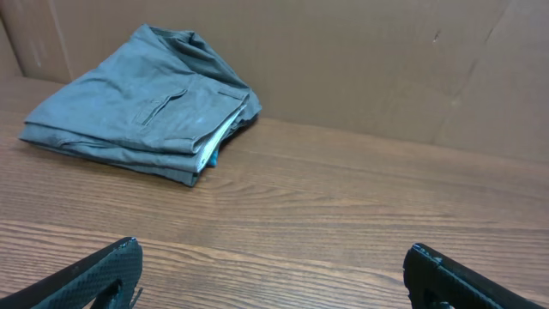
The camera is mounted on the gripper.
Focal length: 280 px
Prompt: Is the gripper currently to the right of the fabric near x=143, y=116, so that it must move left?
Response: Yes

Prompt: If the gripper moves 70 cm in the direction it points, is it still short of the fabric near x=143, y=116, or not?
Response: No

